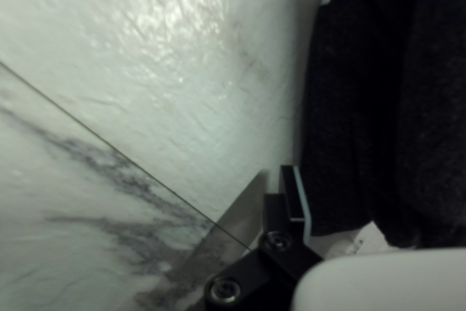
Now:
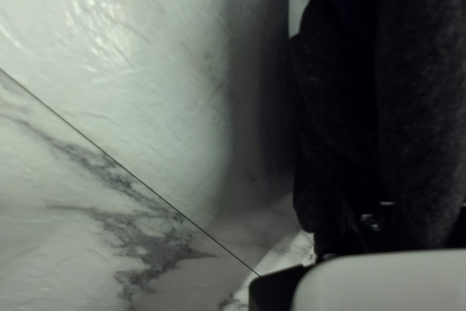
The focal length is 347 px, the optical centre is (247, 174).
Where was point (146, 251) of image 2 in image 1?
[171, 267]
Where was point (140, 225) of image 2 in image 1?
[163, 236]
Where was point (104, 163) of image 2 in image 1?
[115, 162]
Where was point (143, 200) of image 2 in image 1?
[165, 206]
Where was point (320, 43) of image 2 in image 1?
moved
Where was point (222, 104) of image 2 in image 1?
[255, 86]
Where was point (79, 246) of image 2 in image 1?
[90, 266]
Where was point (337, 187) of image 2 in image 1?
moved
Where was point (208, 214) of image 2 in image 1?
[243, 220]
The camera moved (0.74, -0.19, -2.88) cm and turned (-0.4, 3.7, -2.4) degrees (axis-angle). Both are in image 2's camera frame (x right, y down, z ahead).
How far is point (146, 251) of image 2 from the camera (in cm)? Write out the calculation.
Same point in image 1: (171, 267)
Lens distortion: small
Corrected for the turn = (171, 267) rotated by (0.4, -3.7, 2.4) degrees = (143, 262)
Shift in y = 262 − 251 = 11 px
Pixels from centre = 262 − 174 = 88 px
Depth = (focal length × move down − pixels from centre × move ahead) ÷ shift = (347 × (-0.19) − 88 × (-2.88)) ÷ 11 = (-65.93 − (-253.44)) ÷ 11 = 187.51 ÷ 11 = 17.0 cm
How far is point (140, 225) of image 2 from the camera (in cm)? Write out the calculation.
Same point in image 1: (163, 236)
Lens distortion: small
Corrected for the turn = (163, 236) rotated by (0.4, -3.7, 2.4) degrees = (136, 231)
Shift in y = 231 − 225 = 6 px, too small to triangulate
Depth ≈ 15.7 cm
